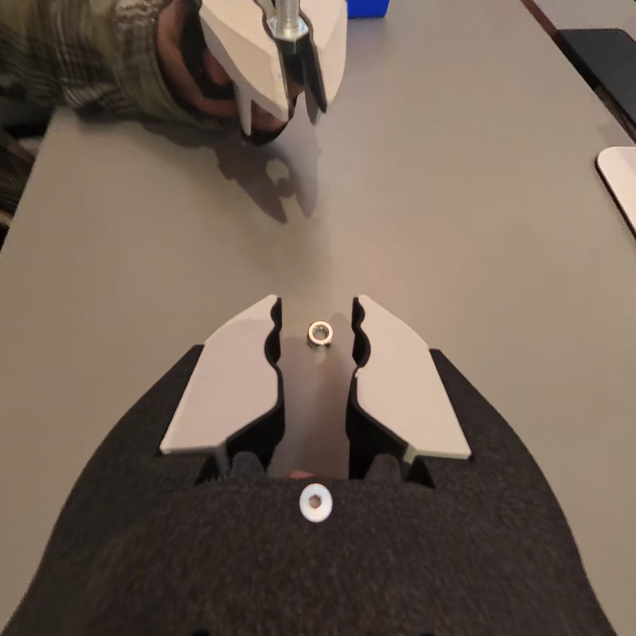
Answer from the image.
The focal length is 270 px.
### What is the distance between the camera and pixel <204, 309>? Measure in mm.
The camera is 192 millimeters from pixel <204, 309>.

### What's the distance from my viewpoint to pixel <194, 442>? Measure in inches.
2.5 inches, roughly.

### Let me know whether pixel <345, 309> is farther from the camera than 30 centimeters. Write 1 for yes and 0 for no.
0

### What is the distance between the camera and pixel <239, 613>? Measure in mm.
Pixel <239, 613> sits about 37 millimeters away.

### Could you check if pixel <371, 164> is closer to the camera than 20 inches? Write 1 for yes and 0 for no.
1

